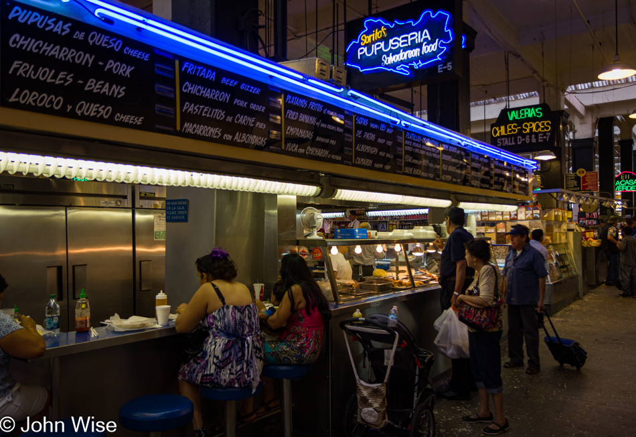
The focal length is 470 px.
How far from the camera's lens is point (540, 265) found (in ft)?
20.2

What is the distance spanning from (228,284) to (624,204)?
24.5 metres

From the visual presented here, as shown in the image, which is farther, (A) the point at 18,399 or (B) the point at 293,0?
(B) the point at 293,0

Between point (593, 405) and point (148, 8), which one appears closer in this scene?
point (593, 405)

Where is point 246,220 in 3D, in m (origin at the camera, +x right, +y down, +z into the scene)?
(-0.77, 0.02, 5.01)

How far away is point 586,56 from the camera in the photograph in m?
12.4

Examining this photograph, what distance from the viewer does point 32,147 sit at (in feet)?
9.16

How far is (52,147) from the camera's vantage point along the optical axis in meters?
2.86

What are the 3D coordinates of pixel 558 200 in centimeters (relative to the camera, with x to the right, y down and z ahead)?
(628, -48, 1223)

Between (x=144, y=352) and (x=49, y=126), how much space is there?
1.81m

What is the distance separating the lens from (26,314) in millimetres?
5605

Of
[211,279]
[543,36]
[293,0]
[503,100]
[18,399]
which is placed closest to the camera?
[18,399]

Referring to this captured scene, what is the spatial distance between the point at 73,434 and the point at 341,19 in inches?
351

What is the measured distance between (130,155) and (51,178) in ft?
10.7

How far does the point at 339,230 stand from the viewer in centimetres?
536

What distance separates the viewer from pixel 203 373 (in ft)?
10.9

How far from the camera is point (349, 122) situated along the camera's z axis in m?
5.09

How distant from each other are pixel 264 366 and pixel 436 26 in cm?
356

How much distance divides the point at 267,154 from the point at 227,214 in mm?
1022

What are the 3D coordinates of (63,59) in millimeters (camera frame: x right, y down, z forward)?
(-1499, -932, 2754)

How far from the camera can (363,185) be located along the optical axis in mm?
5520

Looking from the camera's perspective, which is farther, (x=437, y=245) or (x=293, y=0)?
(x=293, y=0)

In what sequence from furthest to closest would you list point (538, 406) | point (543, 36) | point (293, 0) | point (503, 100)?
point (503, 100), point (543, 36), point (293, 0), point (538, 406)
